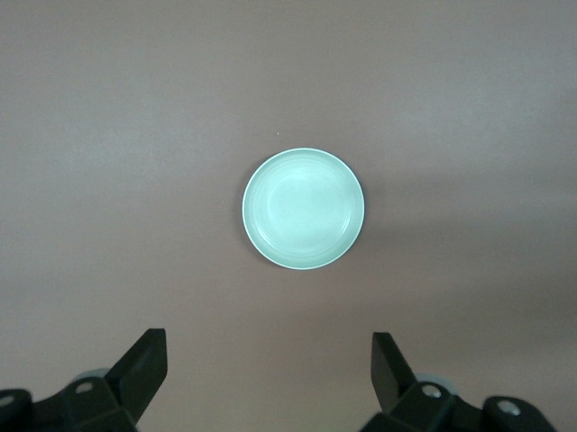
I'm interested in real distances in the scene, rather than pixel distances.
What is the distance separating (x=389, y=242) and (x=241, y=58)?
1.147 feet

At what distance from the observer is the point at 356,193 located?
0.52 metres

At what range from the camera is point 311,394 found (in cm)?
57.8

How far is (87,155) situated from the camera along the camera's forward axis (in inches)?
20.44

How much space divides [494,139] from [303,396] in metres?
0.51

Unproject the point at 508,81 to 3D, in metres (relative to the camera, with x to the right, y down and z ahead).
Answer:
(0.316, -0.203, 0.505)

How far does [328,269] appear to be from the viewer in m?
0.55

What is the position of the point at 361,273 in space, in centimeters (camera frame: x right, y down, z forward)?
(11.2, 8.3, 55.0)

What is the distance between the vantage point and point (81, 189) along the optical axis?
52.7cm

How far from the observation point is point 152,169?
1.715 ft

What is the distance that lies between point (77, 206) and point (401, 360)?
0.56 meters

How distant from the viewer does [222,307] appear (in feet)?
1.83

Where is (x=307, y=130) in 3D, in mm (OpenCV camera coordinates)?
(25, -133, 518)

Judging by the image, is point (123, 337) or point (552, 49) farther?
point (123, 337)

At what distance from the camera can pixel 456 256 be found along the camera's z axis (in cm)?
54.5

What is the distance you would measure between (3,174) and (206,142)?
289mm

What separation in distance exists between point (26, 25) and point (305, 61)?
1.296 feet

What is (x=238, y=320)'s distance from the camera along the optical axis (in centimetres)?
56.1

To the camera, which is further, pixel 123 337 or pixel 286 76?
pixel 123 337

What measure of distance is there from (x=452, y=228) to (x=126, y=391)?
52.5 centimetres

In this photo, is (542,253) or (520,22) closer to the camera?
(520,22)
